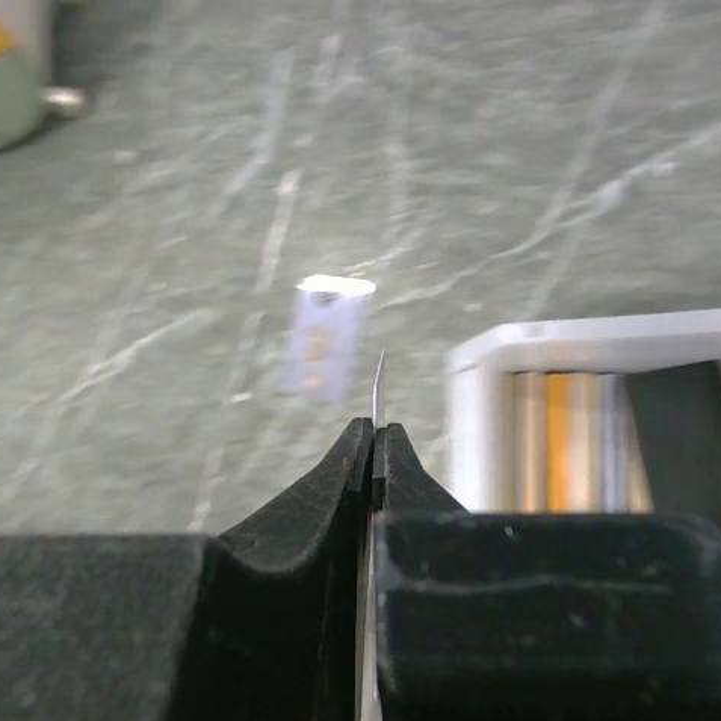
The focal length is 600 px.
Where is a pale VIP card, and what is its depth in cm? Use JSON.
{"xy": [331, 310], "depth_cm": 41.7}
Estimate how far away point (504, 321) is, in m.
0.37
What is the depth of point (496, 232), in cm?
38.6
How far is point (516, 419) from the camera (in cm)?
34.2
